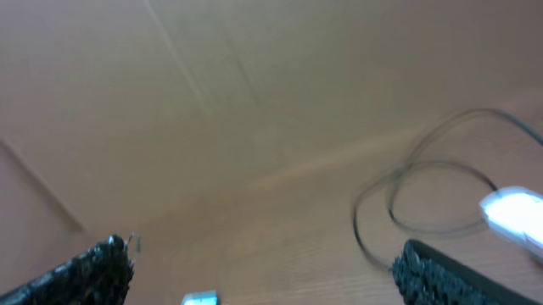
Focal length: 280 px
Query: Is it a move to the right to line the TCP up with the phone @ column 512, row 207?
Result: yes
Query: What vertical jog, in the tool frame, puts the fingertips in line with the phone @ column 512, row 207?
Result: down: 0.148 m
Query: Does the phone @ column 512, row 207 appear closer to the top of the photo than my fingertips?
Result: yes
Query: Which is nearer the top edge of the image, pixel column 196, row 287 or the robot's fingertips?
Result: the robot's fingertips
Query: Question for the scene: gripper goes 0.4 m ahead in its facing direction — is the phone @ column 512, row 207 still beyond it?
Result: no
